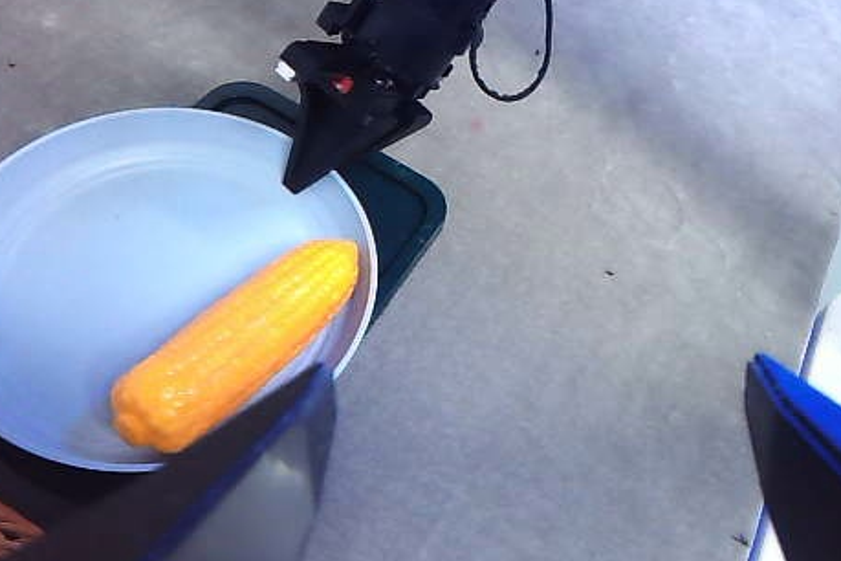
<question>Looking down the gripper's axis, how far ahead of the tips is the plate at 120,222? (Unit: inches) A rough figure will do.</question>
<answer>12 inches</answer>
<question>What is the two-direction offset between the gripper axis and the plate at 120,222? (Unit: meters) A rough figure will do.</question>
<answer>Left 0.23 meters and down 0.11 meters</answer>
